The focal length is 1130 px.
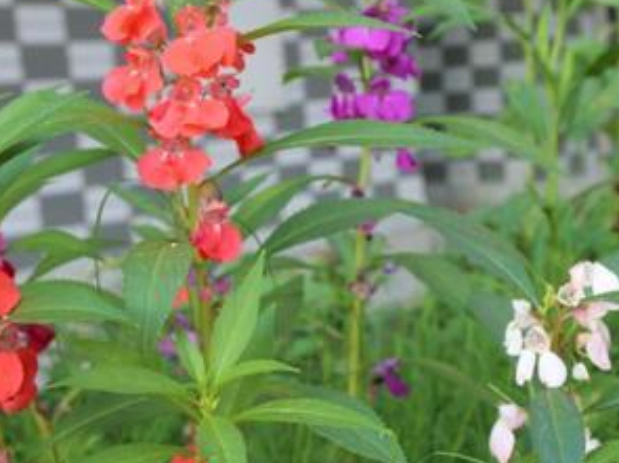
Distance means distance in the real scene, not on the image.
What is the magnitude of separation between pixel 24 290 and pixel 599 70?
0.75 meters

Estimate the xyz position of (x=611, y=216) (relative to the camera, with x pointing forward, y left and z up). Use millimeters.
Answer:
(1579, -430, 21)

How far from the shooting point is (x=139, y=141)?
0.73m

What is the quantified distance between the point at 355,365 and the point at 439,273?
171mm

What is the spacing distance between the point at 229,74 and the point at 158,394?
0.20 metres

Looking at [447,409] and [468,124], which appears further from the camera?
[447,409]

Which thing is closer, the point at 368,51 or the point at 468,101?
the point at 368,51

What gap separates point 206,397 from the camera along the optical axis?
66 centimetres

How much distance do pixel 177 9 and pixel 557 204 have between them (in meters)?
0.69

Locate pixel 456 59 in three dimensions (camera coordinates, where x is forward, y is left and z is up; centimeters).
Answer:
(341, -44, 52)

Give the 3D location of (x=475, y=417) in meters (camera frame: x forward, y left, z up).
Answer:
(1.24, -0.18, -0.21)

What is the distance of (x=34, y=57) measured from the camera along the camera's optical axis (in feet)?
8.18

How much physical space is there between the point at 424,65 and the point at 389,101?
2.55 m

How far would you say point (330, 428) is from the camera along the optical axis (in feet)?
2.18

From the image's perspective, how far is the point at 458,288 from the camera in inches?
35.0

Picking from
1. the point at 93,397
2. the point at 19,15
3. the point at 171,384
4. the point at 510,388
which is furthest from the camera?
the point at 19,15

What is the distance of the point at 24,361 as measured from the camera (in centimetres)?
71

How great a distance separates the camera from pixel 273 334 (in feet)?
3.52

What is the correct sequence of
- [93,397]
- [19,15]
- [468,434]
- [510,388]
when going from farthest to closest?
[19,15], [468,434], [510,388], [93,397]

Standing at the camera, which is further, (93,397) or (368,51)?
(368,51)

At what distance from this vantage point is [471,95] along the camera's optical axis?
3390 mm

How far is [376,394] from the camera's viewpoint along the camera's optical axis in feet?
3.89

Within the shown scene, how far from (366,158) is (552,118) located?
281 millimetres
